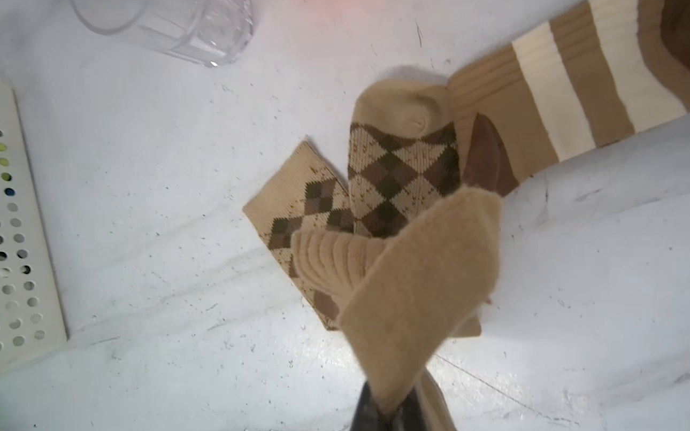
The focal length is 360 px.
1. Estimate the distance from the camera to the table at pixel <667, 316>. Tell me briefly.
7.3 inches or so.
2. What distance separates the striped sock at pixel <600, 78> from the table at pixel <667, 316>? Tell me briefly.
5.2 inches or so.
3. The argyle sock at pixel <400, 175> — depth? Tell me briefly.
About 8.7 inches from the camera.
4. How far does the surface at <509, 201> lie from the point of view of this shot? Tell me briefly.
Roughly 8.6 inches from the viewpoint.
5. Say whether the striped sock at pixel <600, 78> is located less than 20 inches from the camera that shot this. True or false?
true
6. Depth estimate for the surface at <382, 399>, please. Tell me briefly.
The depth is 3.1 inches.
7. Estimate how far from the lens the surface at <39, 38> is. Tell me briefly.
Its depth is about 16.0 inches.
